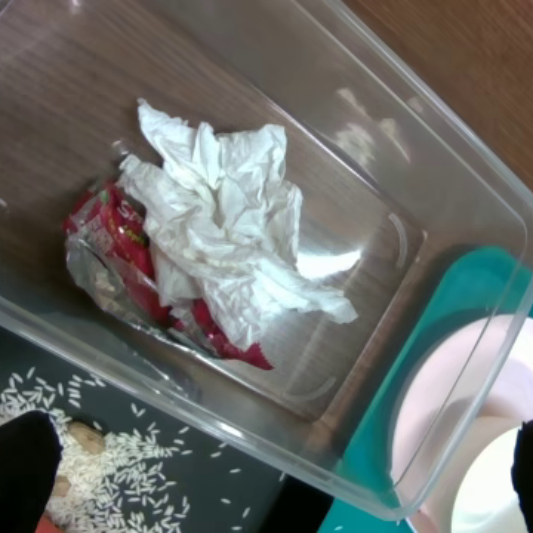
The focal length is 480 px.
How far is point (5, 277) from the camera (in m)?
0.250
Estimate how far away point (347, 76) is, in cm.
25.6
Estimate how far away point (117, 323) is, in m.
0.273
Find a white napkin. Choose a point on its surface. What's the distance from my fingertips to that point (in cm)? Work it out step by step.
Where the fingertips would meet: pixel (281, 439), depth ≈ 9.5 cm
White napkin: pixel (221, 202), depth ≈ 26.7 cm
Ahead = object depth - fingertip depth = 26.7 - 9.5 = 17.2 cm
Right of the fingertips ≈ -3.5 cm
Down from the fingertips ≈ -7.1 cm
Distance = √(ahead² + right² + down²) = √(17.2² + (-3.5)² + (-7.1)²) = 18.9 cm
